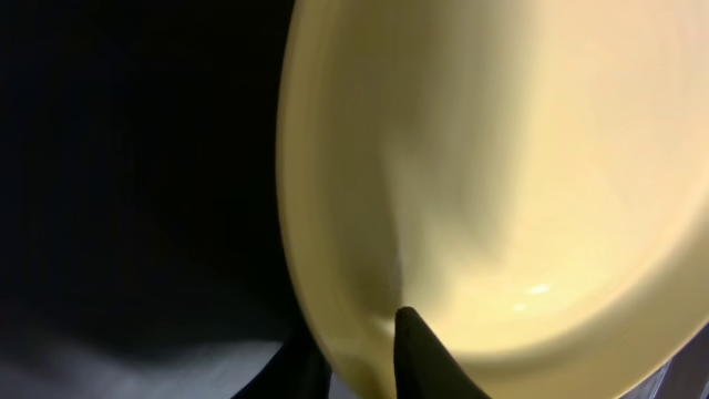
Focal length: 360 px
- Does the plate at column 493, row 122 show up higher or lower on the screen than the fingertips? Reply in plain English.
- The plate at column 493, row 122 is higher in the photo.
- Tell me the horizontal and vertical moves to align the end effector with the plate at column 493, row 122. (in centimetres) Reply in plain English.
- The gripper is lined up with the plate once it moves 3.9 cm to the right and 4.7 cm up.
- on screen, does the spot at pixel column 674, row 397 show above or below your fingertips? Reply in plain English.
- The spot at pixel column 674, row 397 appears below the fingertips in the 2D image.
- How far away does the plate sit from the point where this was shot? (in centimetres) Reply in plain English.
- The picture puts the plate at a depth of 10.1 cm.
